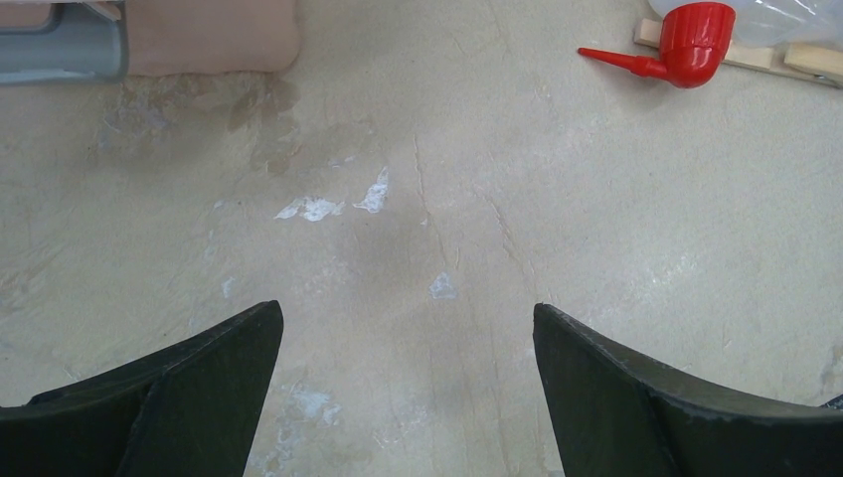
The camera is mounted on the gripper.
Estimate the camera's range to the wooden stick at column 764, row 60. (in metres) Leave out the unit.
0.259
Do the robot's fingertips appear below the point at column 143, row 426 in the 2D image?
no
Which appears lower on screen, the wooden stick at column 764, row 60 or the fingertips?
the fingertips
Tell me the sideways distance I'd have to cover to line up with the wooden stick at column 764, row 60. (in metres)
0.213 to the right
